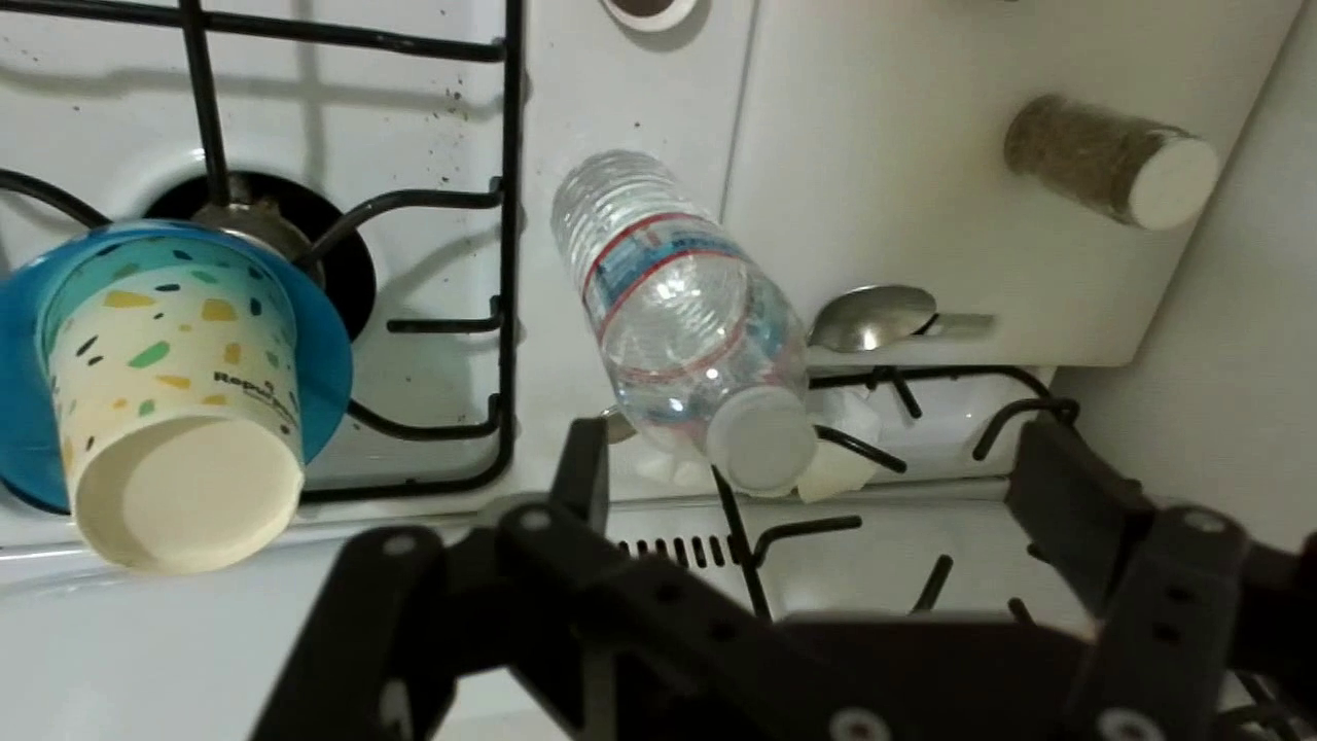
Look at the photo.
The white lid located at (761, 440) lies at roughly 20cm from the camera.
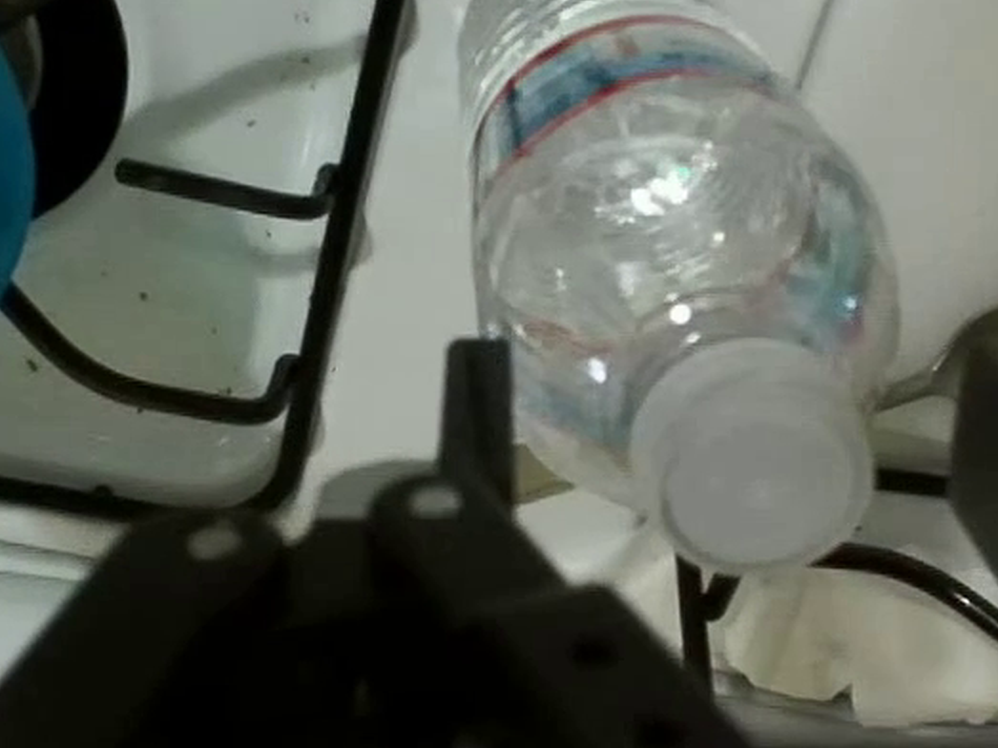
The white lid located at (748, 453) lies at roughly 17cm from the camera.
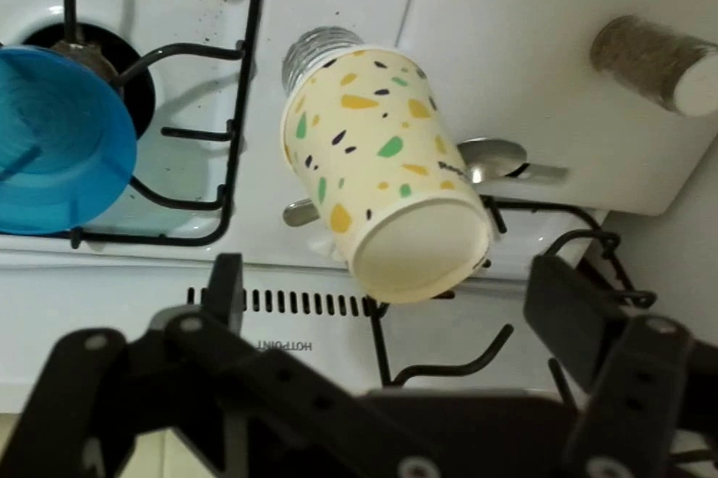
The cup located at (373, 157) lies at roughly 22cm from the camera.
